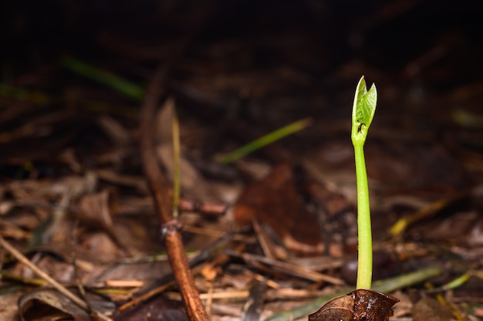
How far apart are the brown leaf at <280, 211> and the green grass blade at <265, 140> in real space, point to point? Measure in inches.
2.5in.

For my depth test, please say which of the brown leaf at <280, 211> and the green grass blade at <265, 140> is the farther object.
The green grass blade.

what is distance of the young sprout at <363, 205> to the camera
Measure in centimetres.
22.7cm.

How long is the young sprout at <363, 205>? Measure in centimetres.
6.9cm.

